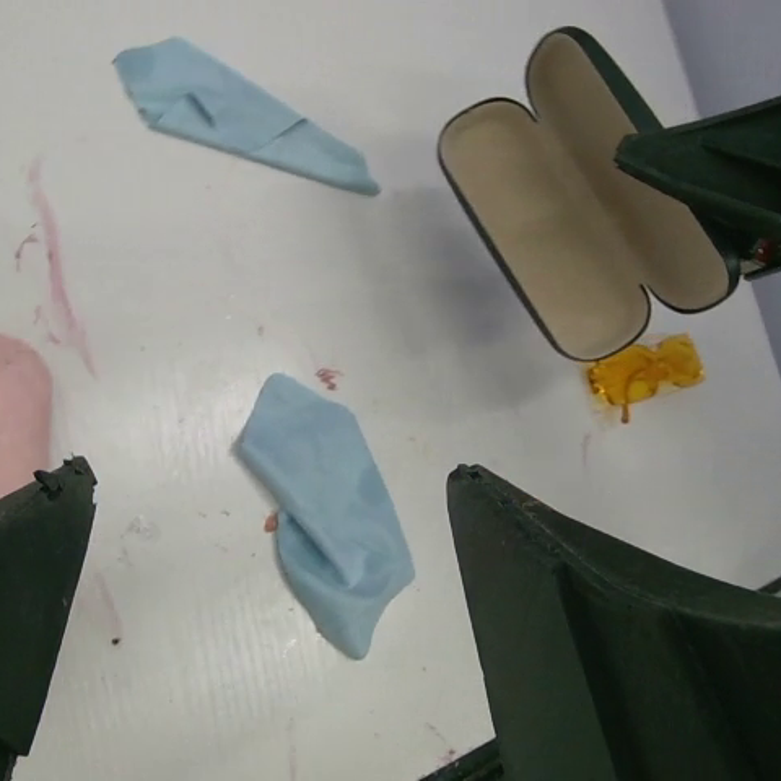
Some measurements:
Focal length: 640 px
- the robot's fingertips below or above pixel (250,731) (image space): above
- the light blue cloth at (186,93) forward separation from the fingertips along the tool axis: 29 centimeters
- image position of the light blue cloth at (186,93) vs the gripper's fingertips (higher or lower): higher
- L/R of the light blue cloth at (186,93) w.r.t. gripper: left
